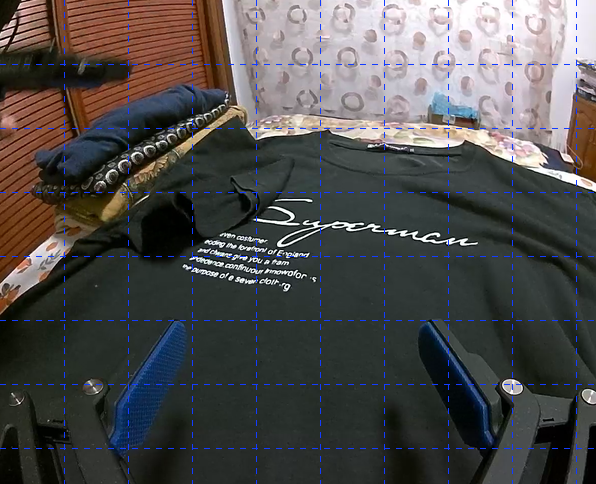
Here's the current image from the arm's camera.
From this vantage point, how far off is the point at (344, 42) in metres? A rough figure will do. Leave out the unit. 1.65
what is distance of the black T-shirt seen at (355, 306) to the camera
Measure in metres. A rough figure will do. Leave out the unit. 0.19
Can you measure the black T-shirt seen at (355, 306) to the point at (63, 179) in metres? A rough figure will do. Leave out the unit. 0.34
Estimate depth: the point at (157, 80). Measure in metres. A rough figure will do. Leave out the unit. 0.95
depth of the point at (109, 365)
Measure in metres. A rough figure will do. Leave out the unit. 0.16
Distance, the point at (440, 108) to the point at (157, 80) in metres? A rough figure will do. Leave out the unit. 1.46
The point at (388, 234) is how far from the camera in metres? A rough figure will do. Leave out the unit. 0.25
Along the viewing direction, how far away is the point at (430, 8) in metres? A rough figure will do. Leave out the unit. 1.32
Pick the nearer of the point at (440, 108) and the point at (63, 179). point at (63, 179)
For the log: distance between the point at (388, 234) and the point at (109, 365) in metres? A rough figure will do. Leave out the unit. 0.23
